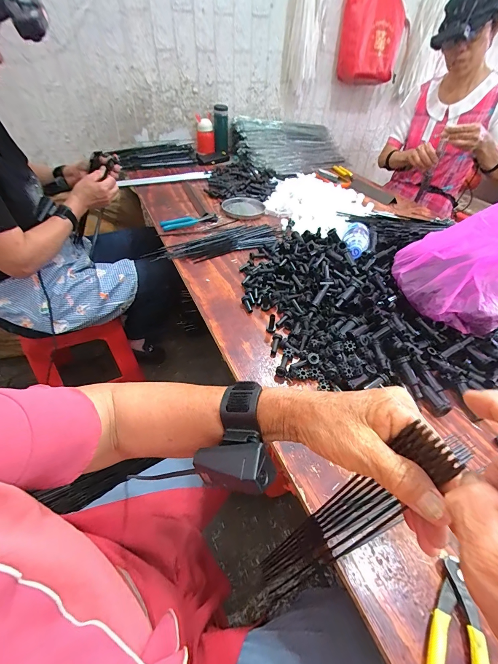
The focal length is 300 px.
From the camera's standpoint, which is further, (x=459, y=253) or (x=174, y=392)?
(x=459, y=253)

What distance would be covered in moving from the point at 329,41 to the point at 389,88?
1.395 feet

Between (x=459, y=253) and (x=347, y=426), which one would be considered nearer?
(x=347, y=426)

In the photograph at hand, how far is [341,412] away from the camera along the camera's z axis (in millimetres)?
218

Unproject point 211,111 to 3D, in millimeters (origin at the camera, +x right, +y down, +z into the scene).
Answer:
(-158, -932, 1257)

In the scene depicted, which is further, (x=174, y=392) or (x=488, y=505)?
(x=174, y=392)

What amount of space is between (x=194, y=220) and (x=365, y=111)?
128.2cm

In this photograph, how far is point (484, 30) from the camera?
35.56 inches

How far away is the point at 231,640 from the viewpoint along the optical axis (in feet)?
1.288

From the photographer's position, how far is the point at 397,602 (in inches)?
11.77

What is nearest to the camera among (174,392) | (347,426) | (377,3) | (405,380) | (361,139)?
(347,426)

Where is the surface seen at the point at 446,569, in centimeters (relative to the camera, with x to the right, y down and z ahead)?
(20.5, 24.7, 30.9)

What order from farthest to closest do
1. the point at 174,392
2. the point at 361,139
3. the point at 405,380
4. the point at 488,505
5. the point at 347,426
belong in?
the point at 361,139 → the point at 405,380 → the point at 174,392 → the point at 347,426 → the point at 488,505

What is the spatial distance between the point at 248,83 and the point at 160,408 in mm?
1469

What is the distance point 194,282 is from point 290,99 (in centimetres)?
116.9

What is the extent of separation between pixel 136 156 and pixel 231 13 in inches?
22.96

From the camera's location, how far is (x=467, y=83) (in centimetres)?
103.5

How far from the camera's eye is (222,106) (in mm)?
1209

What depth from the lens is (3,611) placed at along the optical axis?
16.2 centimetres

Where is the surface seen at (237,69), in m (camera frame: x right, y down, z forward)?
(-0.046, -1.050, 1.187)

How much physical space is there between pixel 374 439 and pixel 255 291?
1.466 ft

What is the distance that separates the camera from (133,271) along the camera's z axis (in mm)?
872

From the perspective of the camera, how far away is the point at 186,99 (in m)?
1.200
